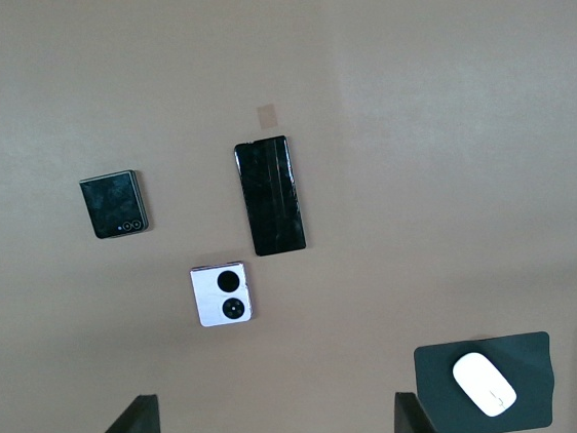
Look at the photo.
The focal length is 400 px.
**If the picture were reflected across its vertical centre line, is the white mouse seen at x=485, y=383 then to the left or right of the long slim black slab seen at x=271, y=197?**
left

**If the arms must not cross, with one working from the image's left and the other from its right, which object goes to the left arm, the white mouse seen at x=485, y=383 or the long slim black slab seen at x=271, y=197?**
the long slim black slab

